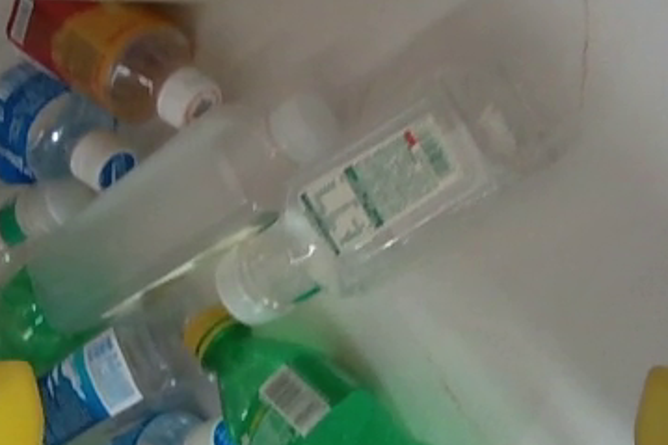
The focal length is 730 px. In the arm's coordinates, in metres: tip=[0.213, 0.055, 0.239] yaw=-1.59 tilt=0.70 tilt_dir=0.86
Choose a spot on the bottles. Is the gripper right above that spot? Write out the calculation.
Bottles: at (298, 231)
Spot straight below the gripper: (652, 204)
Error right in the picture: about -0.132 m
Error up in the picture: about -0.017 m
Picture right, in the arm's axes = (cos(yaw), sin(yaw)) = (cos(-1.59), sin(-1.59)) = (-0.019, -1.000)
Picture up, in the arm's axes = (-sin(yaw), cos(yaw)) = (1.000, -0.019)
Move = error right * picture right + error up * picture up = -0.132 * (-0.019, -1.000) + (-0.017) * (1.000, -0.019) = (-0.014, 0.132) m
Target = tip + move = (0.213, 0.055) + (-0.014, 0.132) = (0.199, 0.187) m
Length of the move = sqrt((-0.014)^2 + 0.132^2) = 0.133 m
Lined up (within 0.02 m)? 0.133 >= 0.02, so no
